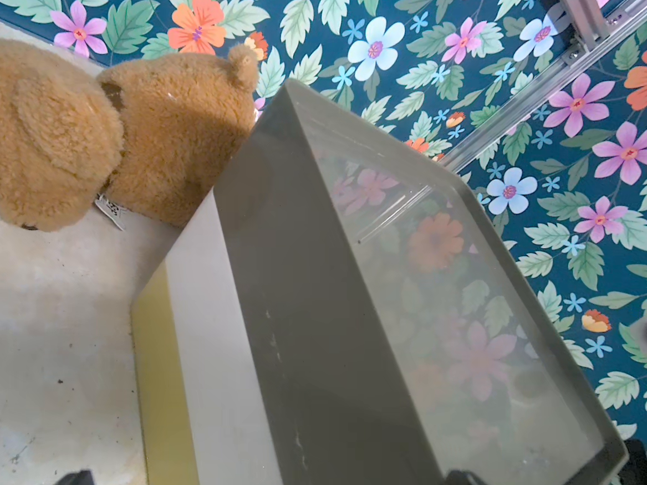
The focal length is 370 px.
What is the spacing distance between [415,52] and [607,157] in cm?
38.3

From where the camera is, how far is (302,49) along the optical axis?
22.47 inches

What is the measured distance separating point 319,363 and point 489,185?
808mm

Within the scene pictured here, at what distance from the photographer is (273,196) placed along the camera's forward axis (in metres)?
0.18

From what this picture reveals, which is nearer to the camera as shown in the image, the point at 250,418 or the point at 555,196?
the point at 250,418

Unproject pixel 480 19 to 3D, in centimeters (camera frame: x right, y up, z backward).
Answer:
(24.0, 32.3, -65.4)

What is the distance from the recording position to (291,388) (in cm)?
14.9

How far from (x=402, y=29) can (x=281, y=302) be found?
22.46 inches

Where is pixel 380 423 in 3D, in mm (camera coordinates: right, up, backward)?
(18, -56, -120)

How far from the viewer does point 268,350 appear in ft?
0.54

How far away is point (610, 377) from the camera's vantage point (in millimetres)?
668

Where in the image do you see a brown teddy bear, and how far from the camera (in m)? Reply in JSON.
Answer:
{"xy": [50, 129], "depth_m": 0.213}

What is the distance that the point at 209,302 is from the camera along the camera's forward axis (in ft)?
0.67

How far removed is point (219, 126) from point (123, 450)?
0.796ft

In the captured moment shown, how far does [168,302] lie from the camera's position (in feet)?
0.79

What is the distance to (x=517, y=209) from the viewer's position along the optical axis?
81.0cm

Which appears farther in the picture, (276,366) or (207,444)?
(207,444)

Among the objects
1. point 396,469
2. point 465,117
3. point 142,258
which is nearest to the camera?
point 396,469
